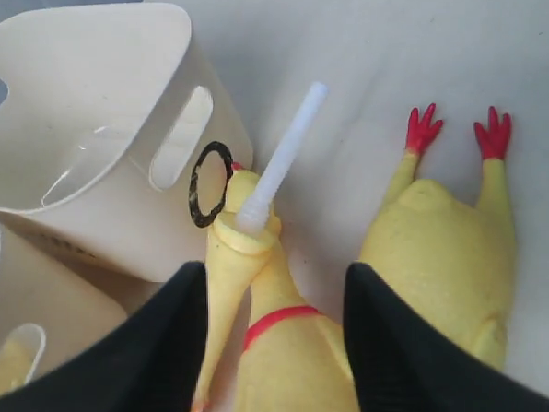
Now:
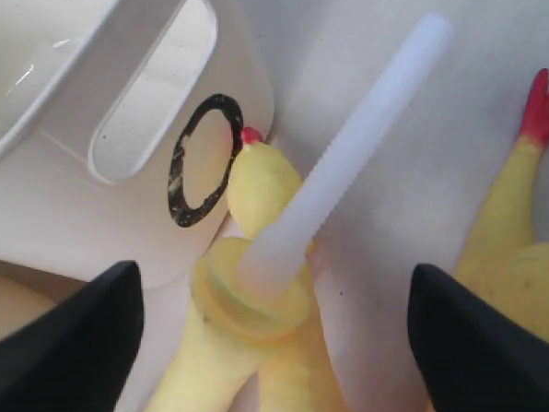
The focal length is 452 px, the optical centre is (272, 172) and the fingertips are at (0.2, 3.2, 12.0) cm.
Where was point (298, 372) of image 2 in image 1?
[273, 279]
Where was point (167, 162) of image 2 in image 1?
[188, 181]
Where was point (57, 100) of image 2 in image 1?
[137, 140]
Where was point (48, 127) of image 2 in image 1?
[132, 155]
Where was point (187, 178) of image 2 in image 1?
[200, 194]
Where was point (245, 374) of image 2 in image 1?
[244, 282]
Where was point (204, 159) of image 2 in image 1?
[209, 184]
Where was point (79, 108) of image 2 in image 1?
[146, 145]
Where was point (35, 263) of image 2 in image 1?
[114, 249]
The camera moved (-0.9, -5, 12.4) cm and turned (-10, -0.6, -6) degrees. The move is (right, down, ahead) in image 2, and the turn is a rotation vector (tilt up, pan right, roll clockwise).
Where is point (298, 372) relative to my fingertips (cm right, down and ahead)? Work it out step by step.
Match in image 1: (273, 279)
Lens distortion: small
With the camera's turn undone = (273, 279) rotated by (10, 0.6, 6) degrees = (271, 198)
Disparity in y = 198 - 372 = -174 px
Pixels from centre = 198 - 172 = 26 px
Depth = (focal length · move down - pixels from centre · move ahead) / disparity = (452 · (-5) - 26 · 12.4) / (-174) = (-2260 - 322.4) / (-174) = -2582.4 / (-174) = 14.8 cm
Right of the camera = (x - centre x) · depth / focal length = (298 - 272) · 14.8 / 452 = 0.9 cm
Down from the camera = (y - centre y) · depth / focal length = (372 - 172) · 14.8 / 452 = 6.5 cm
Offset = (right, down, depth) - fingertips = (0.9, 6.5, 14.8) - (0.2, 3.2, 12.0) = (0.7, 3.3, 2.8) cm
Between the fingers? no
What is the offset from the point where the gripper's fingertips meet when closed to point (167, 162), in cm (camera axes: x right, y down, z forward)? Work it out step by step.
Match in image 1: (188, 181)
Lens distortion: small
With the camera's turn undone = (188, 181) rotated by (10, 0.6, 6) degrees = (195, 93)
Disparity in y = 93 - 162 = -69 px
Pixels from centre = 93 - 172 = -79 px
Depth = (focal length · move down - pixels from centre · move ahead) / disparity = (452 · (-5) - (-79) · 12.4) / (-69) = (-2260 - (-979.6)) / (-69) = -1280.4 / (-69) = 18.6 cm
Right of the camera = (x - centre x) · depth / focal length = (167 - 272) · 18.6 / 452 = -4.3 cm
Down from the camera = (y - centre y) · depth / focal length = (162 - 172) · 18.6 / 452 = -0.4 cm
Offset = (right, down, depth) - fingertips = (-4.3, -0.4, 18.6) - (0.2, 3.2, 12.0) = (-4.5, -3.6, 6.6) cm
Between the fingers? no
